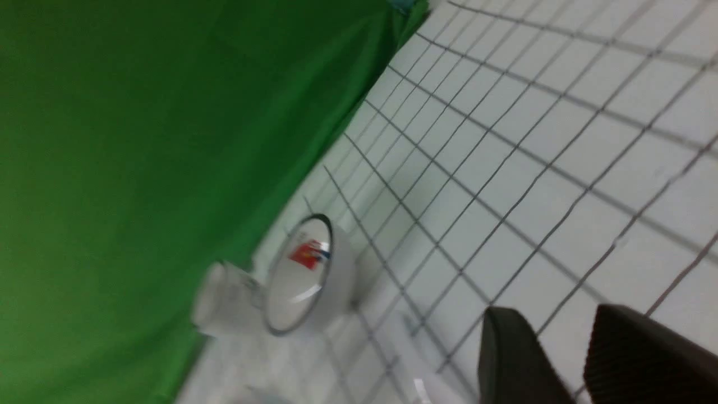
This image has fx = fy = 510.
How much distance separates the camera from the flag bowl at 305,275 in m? 0.478
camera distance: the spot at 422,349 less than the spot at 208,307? yep
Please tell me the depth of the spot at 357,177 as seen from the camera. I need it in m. 0.553
